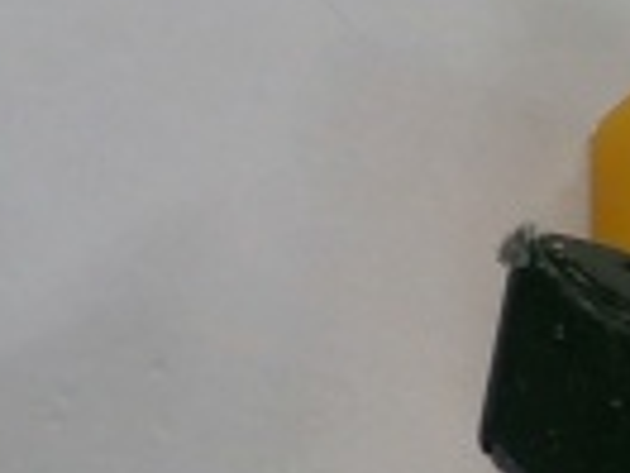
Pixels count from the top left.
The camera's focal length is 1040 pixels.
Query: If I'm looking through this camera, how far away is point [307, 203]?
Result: 19.3 cm.
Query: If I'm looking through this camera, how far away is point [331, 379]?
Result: 17.5 cm.
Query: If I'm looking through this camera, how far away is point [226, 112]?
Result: 19.7 cm.
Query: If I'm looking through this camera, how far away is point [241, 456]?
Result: 16.0 cm.
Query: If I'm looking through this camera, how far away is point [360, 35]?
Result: 22.3 cm.
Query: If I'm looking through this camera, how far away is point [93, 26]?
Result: 19.4 cm.
